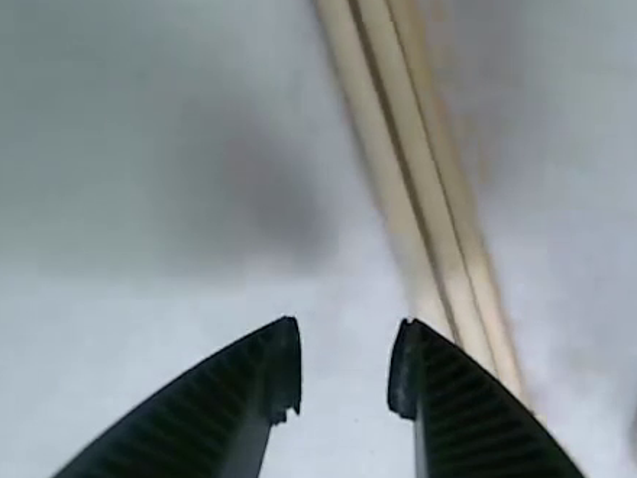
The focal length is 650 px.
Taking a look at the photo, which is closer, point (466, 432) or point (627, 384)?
point (466, 432)

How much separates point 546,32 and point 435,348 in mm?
77

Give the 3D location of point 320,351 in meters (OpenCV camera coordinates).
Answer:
(0.001, 0.026, 0.154)

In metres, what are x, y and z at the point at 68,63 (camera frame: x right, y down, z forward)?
(-0.049, -0.034, 0.128)

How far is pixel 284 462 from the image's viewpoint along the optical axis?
6.26 inches

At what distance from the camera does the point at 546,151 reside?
0.15m

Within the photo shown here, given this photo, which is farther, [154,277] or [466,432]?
[154,277]

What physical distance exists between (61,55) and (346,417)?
0.10 meters

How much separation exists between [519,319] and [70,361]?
0.11 m

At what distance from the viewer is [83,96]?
5.12 inches

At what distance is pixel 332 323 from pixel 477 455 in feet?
0.21

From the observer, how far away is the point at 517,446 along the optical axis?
0.10 meters

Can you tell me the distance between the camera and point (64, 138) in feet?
0.43

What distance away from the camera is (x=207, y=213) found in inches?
5.54

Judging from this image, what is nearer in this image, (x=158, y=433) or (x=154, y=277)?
(x=158, y=433)

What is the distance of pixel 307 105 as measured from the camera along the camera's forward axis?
0.14 metres

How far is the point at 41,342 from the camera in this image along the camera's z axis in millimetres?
140

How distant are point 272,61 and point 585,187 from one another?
8.1 cm

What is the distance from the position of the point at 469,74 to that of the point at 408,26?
0.02 meters

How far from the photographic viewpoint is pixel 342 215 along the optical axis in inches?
5.79

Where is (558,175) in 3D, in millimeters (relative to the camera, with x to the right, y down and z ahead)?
(57, -15, 155)
